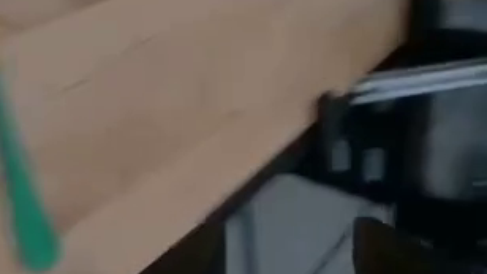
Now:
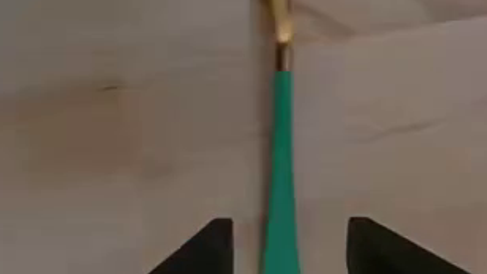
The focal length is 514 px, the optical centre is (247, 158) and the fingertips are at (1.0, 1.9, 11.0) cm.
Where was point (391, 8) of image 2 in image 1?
[48, 6]
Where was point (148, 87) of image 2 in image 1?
out of view
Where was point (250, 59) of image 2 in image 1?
out of view
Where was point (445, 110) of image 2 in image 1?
[101, 63]
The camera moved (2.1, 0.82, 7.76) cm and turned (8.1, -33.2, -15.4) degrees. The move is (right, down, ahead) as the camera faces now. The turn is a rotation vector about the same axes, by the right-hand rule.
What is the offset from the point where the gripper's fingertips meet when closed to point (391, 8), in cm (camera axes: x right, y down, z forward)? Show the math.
Match in image 1: (48, 6)
Lens distortion: small
Without the rotation = (48, 6) rotated by (-8.1, 33.2, 15.4) degrees = (390, 82)
Shift in y = 82 - 8 = 74 px
Pixels from centre = 82 - 158 = -76 px
Depth = (focal length × move down - pixels from centre × move ahead) / shift = (514 × 0.82 - (-76) × 7.76) / 74 = (421.48 - (-589.76)) / 74 = 1011.24 / 74 = 13.7 cm
Right of the camera = (x - centre x) × depth / focal length = (391 - 247) × 13.7 / 514 = 3.8 cm
Down from the camera = (y - centre y) × depth / focal length = (8 - 158) × 13.7 / 514 = -4.0 cm
Offset = (right, down, depth) - fingertips = (3.8, -4.0, 13.7) - (1.0, 1.9, 11.0) = (2.8, -5.9, 2.7) cm
Would the fingertips close on that exact spot? no
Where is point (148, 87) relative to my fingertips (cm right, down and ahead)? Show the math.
Match in image 1: out of view, so can't triangulate
Estimated depth ≈ 12.5 cm
Right of the camera = (x - centre x) × depth / focal length = (148 - 247) × 12.5 / 514 = -2.4 cm
Down from the camera = (y - centre y) × depth / focal length = (87 - 158) × 12.5 / 514 = -1.7 cm
Offset = (right, down, depth) - fingertips = (-2.4, -1.7, 12.5) - (1.0, 1.9, 11.0) = (-3.4, -3.6, 1.5) cm
Would the fingertips close on that exact spot? no
